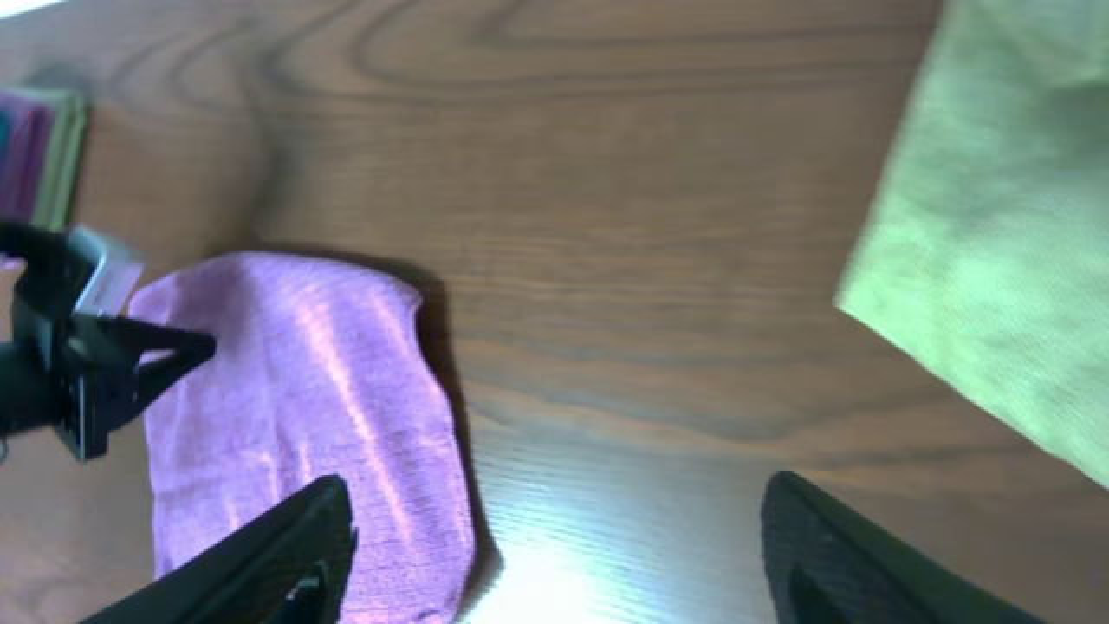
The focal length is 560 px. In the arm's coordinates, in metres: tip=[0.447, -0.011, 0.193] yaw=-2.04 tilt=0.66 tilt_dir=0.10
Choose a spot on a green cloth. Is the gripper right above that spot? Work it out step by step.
Green cloth: at (976, 279)
Going straight down, the gripper lands at: (709, 421)
Gap right in the image ≈ 0.107 m
Gap up in the image ≈ 0.060 m
Image right, in the arm's axes = (cos(yaw), sin(yaw)) = (cos(-2.04), sin(-2.04)) = (-0.452, -0.892)
Image up, in the arm's axes = (-sin(yaw), cos(yaw)) = (0.892, -0.452)
Move = gap right × image right + gap up × image up = 0.107 × (-0.452, -0.892) + 0.060 × (0.892, -0.452) = (0.005, -0.123) m
Goal = tip + move = (0.447, -0.011) + (0.005, -0.123) = (0.452, -0.134) m
Length of the move = √(0.005² + (-0.123)²) = 0.123 m
Lined up (within 0.02 m)? 0.123 ≥ 0.02, so no
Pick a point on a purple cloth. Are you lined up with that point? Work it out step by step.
Purple cloth: at (314, 401)
Going straight down, the gripper lands at: (709, 421)
Gap right in the image ≈ -0.260 m
Gap up in the image ≈ 0.004 m
Image right, in the arm's axes = (cos(yaw), sin(yaw)) = (cos(-2.04), sin(-2.04)) = (-0.452, -0.892)
Image up, in the arm's axes = (-sin(yaw), cos(yaw)) = (0.892, -0.452)
Move = gap right × image right + gap up × image up = -0.260 × (-0.452, -0.892) + 0.004 × (0.892, -0.452) = (0.121, 0.230) m
Goal = tip + move = (0.447, -0.011) + (0.121, 0.230) = (0.568, 0.219) m
Length of the move = √(0.121² + 0.230²) = 0.260 m
Lined up (within 0.02 m)? 0.260 ≥ 0.02, so no
